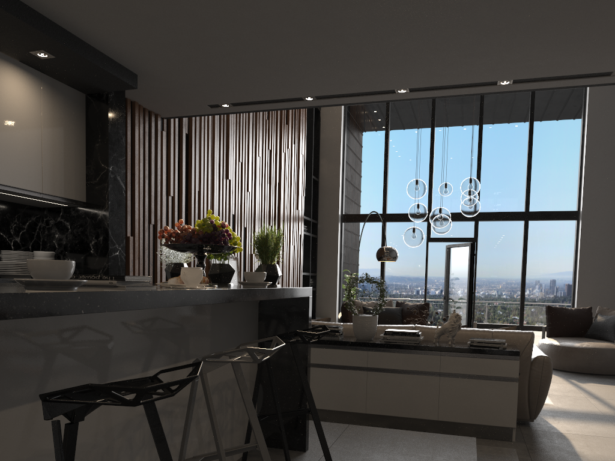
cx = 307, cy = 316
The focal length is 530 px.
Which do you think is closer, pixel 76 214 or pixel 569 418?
pixel 76 214

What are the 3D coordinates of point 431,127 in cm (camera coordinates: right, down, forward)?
(232, -353, 983)

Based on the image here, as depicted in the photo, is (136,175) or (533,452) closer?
(533,452)

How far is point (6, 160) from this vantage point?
3301 millimetres

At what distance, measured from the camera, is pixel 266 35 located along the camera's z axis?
3.14 metres

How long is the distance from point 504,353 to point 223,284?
230cm

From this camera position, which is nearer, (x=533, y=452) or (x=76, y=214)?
(x=533, y=452)

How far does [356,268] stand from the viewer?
34.4 ft

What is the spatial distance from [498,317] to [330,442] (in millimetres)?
7543

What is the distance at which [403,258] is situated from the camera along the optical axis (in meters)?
10.2

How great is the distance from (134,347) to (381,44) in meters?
2.49

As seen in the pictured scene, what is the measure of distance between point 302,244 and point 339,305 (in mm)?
2002

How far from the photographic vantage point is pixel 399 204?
1018 cm

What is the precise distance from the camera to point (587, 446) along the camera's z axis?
3.92m

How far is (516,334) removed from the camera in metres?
4.35

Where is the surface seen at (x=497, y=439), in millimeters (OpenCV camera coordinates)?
(1461, 946, 4039)

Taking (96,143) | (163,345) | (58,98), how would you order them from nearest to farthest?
(163,345), (58,98), (96,143)

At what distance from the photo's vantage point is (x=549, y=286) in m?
9.49

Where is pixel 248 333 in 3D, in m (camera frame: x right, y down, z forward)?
(-0.31, 0.09, 2.82)

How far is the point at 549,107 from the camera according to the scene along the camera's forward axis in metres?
9.32

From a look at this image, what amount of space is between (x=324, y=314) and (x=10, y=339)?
9191 millimetres

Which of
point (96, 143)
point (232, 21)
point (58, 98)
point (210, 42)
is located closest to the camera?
point (232, 21)

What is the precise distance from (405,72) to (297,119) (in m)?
5.06
